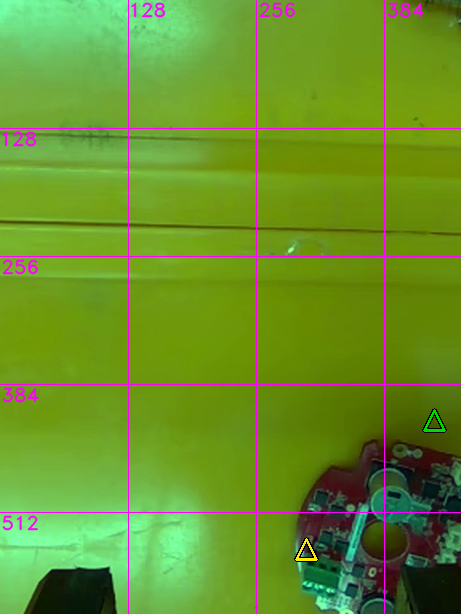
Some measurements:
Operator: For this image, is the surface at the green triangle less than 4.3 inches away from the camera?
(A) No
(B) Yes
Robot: A
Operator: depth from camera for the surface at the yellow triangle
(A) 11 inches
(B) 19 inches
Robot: A
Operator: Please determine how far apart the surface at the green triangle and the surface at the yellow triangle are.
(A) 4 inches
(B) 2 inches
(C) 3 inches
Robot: C
